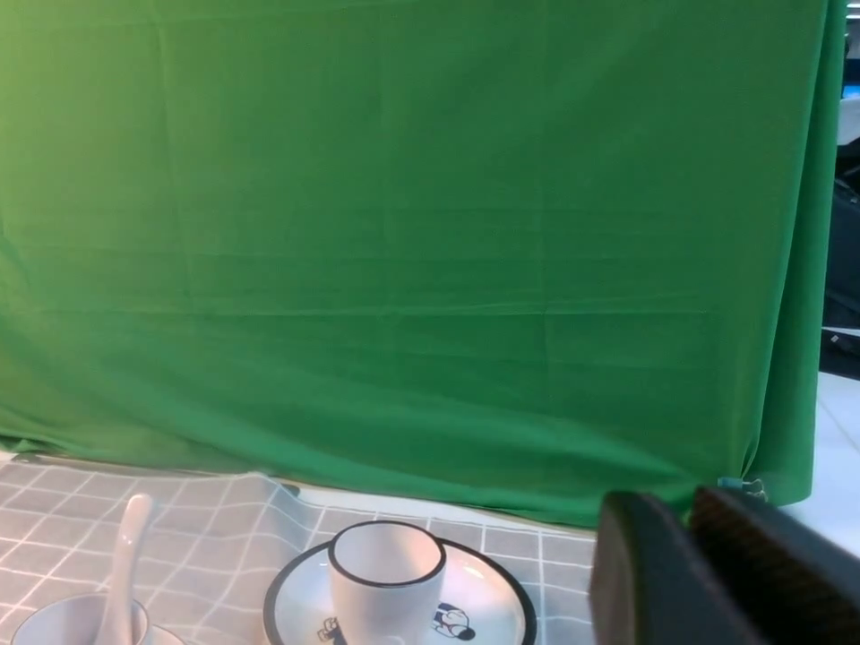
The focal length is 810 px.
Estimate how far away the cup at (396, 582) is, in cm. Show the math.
Actual size ≈ 7.0 cm
Edge pixels: (331, 582), (442, 582)
Size in pixels = 442 - 331 = 111 px
Depth = focal length × actual size / size in pixels = 810 × 7.0 / 111 = 51.1 cm
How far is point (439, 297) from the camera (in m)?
0.69
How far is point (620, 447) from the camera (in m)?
0.69
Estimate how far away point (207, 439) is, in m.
0.78
